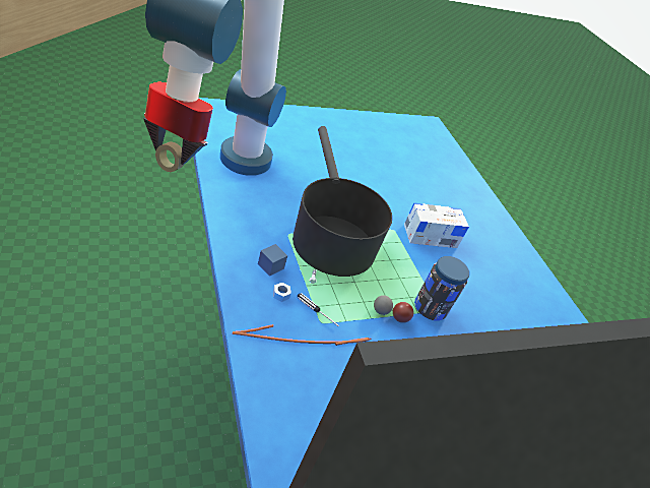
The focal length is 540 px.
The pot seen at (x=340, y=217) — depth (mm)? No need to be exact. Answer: ~1289 millimetres.
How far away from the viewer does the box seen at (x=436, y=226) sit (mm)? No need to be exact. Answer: ~1265 millimetres.
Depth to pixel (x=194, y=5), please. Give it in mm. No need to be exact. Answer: ~766 millimetres.
